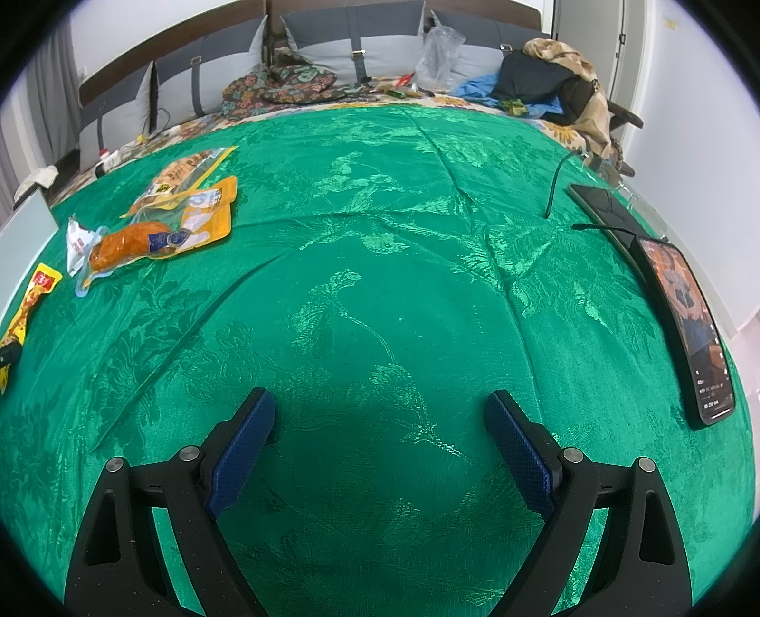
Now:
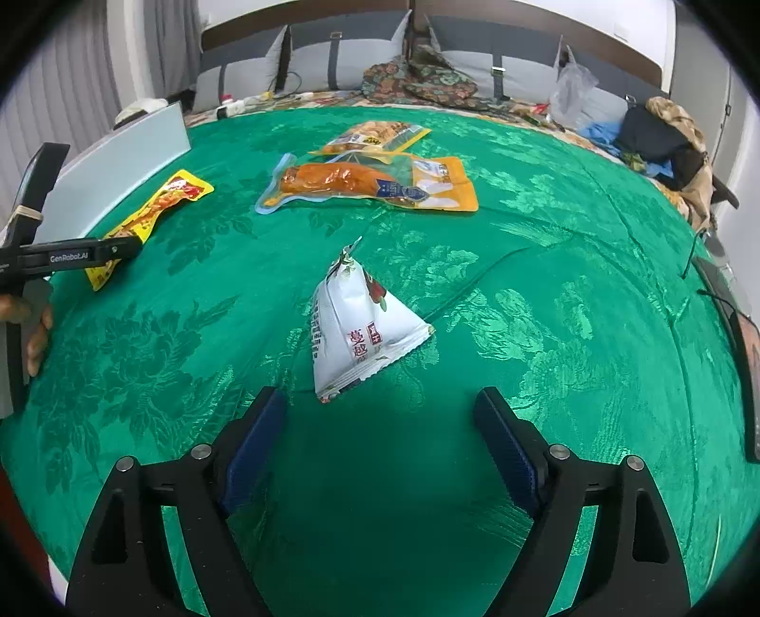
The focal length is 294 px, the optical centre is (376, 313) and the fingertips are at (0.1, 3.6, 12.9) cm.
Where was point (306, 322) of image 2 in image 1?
[90, 397]
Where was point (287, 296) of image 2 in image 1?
[83, 375]
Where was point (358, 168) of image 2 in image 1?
[139, 227]
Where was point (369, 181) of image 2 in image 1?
[143, 239]
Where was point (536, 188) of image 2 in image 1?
[332, 172]
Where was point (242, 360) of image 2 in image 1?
[65, 435]
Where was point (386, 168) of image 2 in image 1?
[168, 215]
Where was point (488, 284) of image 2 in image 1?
[215, 321]
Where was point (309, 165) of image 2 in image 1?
[109, 237]
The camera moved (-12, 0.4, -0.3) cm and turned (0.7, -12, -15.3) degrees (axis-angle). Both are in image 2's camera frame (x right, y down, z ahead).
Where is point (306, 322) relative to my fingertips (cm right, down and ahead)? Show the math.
In image 1: (90, 397)
Lens distortion: too large to triangulate
Depth: about 14.6 cm
Right of the camera = (x - centre x) * depth / focal length = (306 - 376) * 14.6 / 294 = -3.5 cm
Down from the camera = (y - centre y) * depth / focal length = (322 - 313) * 14.6 / 294 = 0.4 cm
From the fingertips = (right, down, depth) - fingertips = (-3.5, 0.4, 14.6) - (0.1, 3.6, 12.9) = (-3.6, -3.2, 1.7) cm
Between the fingers? no
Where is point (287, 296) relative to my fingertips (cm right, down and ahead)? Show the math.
In image 1: (83, 375)
Lens distortion: too large to triangulate
Depth: about 15.8 cm
Right of the camera = (x - centre x) * depth / focal length = (287 - 376) * 15.8 / 294 = -4.8 cm
Down from the camera = (y - centre y) * depth / focal length = (296 - 313) * 15.8 / 294 = -0.9 cm
From the fingertips = (right, down, depth) - fingertips = (-4.8, -0.9, 15.8) - (0.1, 3.6, 12.9) = (-4.9, -4.5, 2.9) cm
Between the fingers? no
